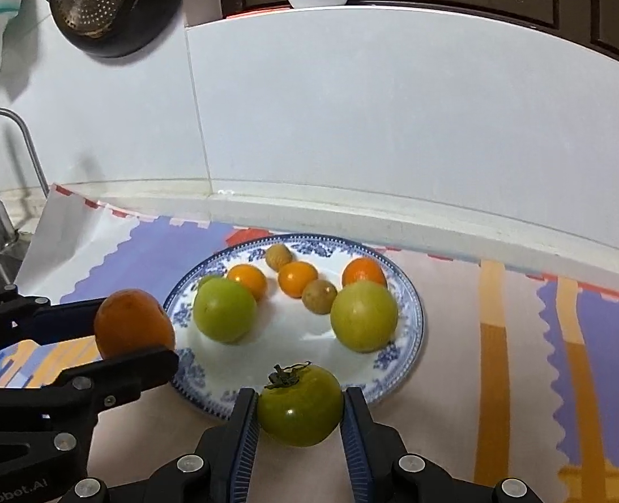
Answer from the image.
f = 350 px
The camera depth at the spot at pixel (497, 384) is 0.220 m.
The camera sees the spot at pixel (88, 493) at a depth of 0.052 m.
The distance separating the spot at pixel (199, 384) and the spot at pixel (88, 493) is roughly 0.178 m.
The camera sees the spot at pixel (199, 384) at a depth of 0.223 m.
The straight-line distance between the spot at pixel (278, 246) and the spot at pixel (336, 18) is 0.224 m.
Relative to the camera, the spot at pixel (176, 289) sits at a depth of 0.307 m.
The direct distance between the spot at pixel (176, 289) and the spot at pixel (497, 384) works out to 0.286 m.
From where the picture was taken, the spot at pixel (336, 18) is about 0.260 m away.
